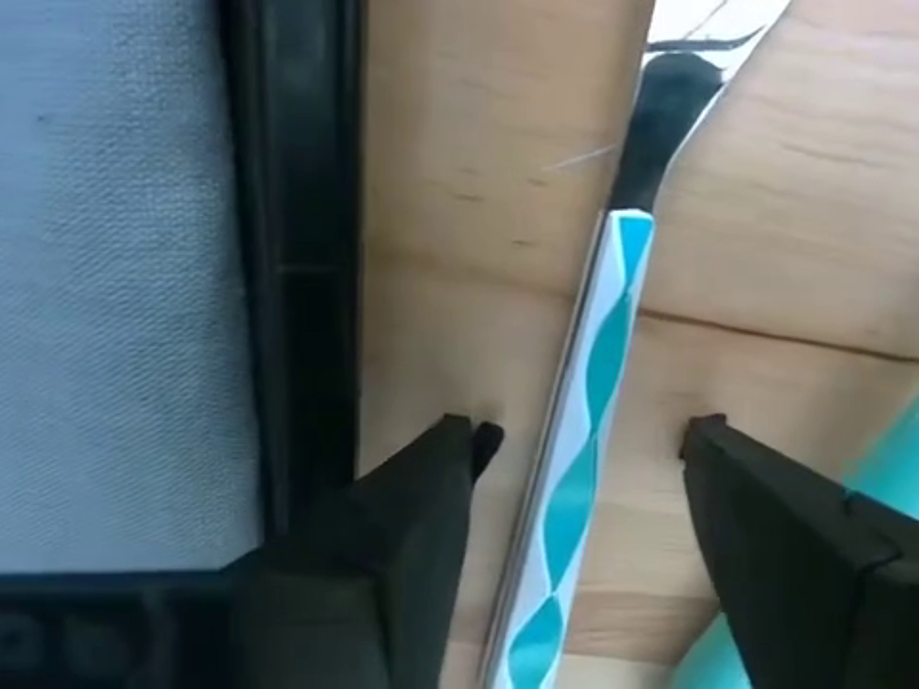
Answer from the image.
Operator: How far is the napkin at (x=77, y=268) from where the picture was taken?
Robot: roughly 3.2 inches
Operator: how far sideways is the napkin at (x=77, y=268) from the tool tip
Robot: left 2.7 inches
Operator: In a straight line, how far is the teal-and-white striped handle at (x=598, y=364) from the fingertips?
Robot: roughly 0.8 inches
